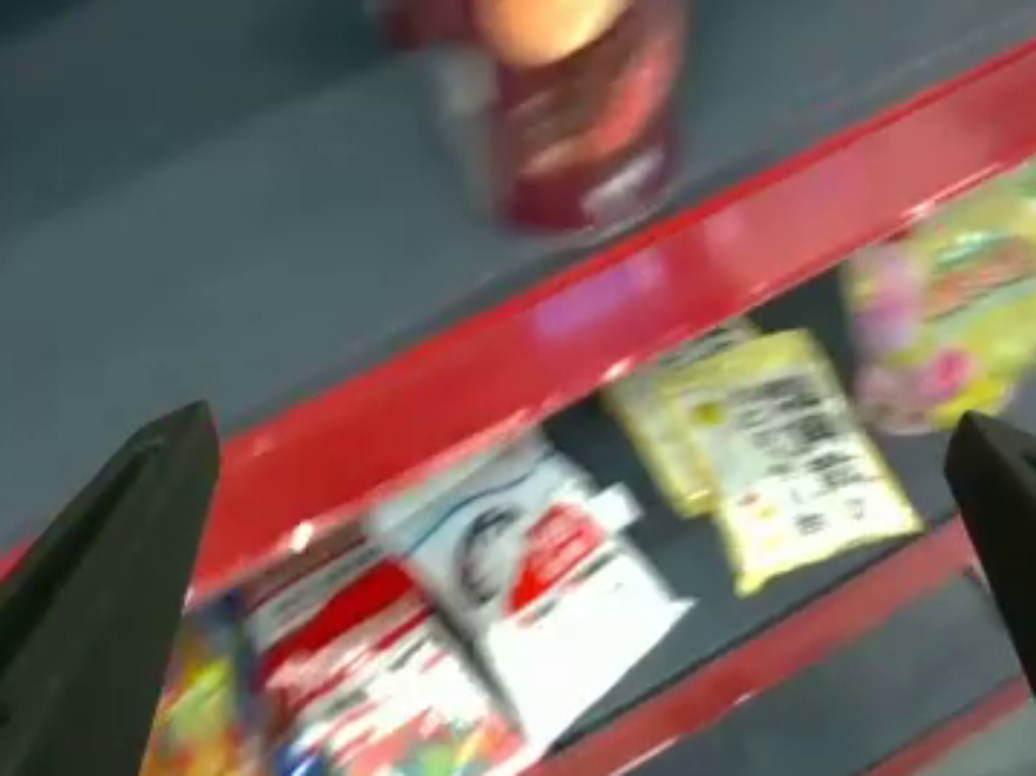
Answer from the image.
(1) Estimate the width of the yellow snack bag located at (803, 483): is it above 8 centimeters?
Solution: Yes
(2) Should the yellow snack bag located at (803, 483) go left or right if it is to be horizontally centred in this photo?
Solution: Left
